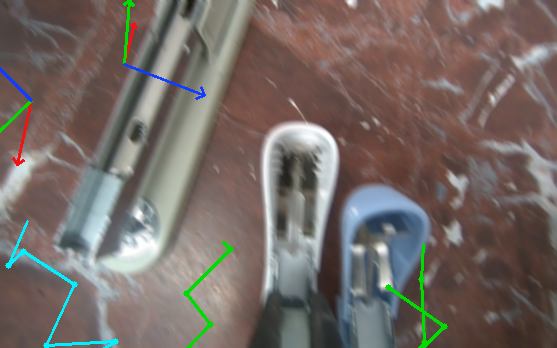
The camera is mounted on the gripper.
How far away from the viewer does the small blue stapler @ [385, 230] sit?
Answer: Roughly 7.6 centimetres
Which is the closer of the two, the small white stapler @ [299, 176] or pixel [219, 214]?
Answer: The small white stapler @ [299, 176]
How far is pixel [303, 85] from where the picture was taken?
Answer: Roughly 12.7 centimetres
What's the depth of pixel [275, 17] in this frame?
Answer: Roughly 13.0 centimetres
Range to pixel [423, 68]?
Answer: Roughly 12.4 centimetres
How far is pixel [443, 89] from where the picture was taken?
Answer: Roughly 12.3 centimetres
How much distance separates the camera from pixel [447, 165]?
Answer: Roughly 12.1 centimetres
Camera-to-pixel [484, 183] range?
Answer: Roughly 12.0 centimetres
